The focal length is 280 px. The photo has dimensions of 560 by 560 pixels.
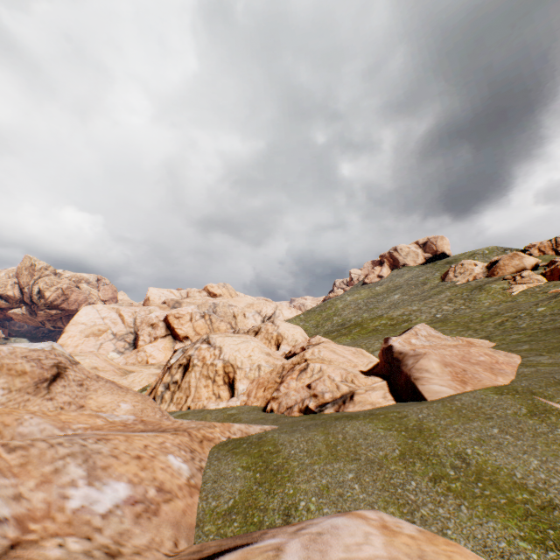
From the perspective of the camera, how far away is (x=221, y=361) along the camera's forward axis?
72.4 ft

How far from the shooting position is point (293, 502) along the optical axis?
4285mm

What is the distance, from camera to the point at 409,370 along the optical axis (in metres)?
11.1

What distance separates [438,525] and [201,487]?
381cm

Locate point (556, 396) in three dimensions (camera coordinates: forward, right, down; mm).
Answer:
(6262, 6174, 2612)

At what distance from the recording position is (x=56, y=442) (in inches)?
180

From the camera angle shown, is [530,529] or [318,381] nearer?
[530,529]

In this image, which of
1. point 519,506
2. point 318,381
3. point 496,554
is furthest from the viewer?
point 318,381

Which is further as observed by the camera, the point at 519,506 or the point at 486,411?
the point at 486,411

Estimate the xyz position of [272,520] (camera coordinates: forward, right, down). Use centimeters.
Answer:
(403, -11, 345)

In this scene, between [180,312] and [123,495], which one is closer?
[123,495]

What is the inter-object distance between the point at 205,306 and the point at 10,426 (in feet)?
247

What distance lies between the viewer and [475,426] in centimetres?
569

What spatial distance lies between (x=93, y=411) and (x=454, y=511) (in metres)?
11.9

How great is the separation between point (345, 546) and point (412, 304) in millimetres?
67170

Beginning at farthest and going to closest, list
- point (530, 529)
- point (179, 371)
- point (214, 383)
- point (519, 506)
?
point (179, 371) → point (214, 383) → point (519, 506) → point (530, 529)

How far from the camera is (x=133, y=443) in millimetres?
5527

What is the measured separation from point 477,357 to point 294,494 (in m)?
12.1

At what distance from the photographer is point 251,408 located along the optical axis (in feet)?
55.8

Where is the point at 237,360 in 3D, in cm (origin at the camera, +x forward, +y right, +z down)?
(2219, -336, 634)

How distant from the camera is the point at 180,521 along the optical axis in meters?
4.07

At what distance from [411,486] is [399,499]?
13.1 inches

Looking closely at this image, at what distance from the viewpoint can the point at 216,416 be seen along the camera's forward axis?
16484 mm
